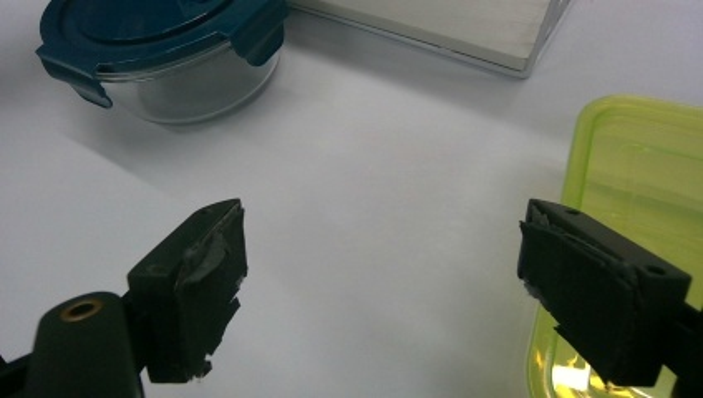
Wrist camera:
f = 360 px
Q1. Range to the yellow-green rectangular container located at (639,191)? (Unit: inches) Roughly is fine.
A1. 8 in.

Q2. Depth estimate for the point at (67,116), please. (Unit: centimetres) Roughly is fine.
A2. 27 cm.

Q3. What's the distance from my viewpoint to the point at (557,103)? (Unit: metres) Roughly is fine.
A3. 0.23 m.

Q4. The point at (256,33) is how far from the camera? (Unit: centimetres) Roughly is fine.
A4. 21 cm.

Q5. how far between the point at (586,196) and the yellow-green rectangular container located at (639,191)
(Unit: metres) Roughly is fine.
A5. 0.03 m.

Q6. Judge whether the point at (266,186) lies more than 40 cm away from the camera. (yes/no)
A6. No.

